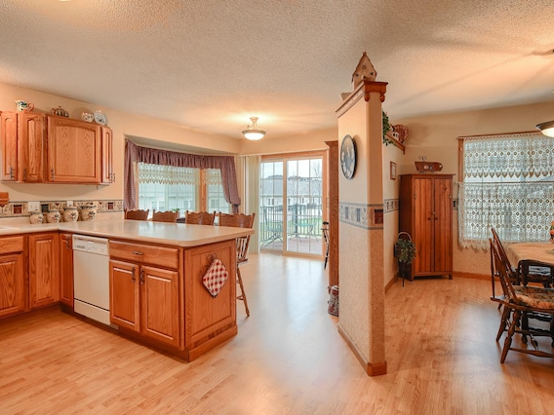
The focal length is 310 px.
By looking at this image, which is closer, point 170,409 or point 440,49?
point 170,409

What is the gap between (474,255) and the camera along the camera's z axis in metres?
4.51

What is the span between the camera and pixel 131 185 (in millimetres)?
4985

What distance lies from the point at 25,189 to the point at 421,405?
4.28m

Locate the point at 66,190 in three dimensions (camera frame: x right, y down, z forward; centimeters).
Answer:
(-261, -21, 388)

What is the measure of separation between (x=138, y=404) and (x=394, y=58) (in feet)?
10.6

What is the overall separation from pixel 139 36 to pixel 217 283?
6.55 ft

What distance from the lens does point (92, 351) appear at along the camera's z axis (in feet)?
8.16

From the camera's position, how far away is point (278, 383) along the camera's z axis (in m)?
2.01

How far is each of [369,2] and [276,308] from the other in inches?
111

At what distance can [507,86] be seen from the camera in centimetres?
336

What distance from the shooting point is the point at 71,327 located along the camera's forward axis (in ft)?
9.70

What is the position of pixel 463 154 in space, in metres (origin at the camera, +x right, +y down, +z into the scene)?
(2.81, -0.80, 4.53)

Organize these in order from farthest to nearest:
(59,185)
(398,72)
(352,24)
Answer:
(59,185)
(398,72)
(352,24)

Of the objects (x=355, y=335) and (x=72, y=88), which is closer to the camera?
(x=355, y=335)

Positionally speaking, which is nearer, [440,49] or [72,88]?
[440,49]

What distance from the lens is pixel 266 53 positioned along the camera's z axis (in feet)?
8.61

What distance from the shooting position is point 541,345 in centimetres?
246

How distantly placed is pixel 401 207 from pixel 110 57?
13.2ft

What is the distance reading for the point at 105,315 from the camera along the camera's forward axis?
2.77 metres

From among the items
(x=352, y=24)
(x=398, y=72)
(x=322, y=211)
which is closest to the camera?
(x=352, y=24)

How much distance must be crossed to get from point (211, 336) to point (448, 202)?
369 cm

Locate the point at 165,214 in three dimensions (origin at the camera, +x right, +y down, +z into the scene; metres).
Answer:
(-1.43, 0.09, 3.99)
